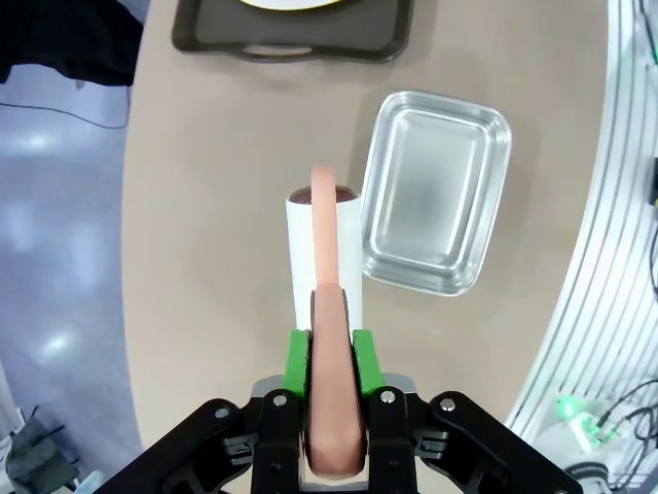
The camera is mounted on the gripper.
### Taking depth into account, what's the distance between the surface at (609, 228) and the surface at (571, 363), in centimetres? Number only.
24

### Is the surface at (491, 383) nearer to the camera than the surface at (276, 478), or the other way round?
surface at (276, 478)

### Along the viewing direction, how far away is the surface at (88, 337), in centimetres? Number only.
176

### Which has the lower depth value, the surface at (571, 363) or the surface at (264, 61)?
surface at (264, 61)

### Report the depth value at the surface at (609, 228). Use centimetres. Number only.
47

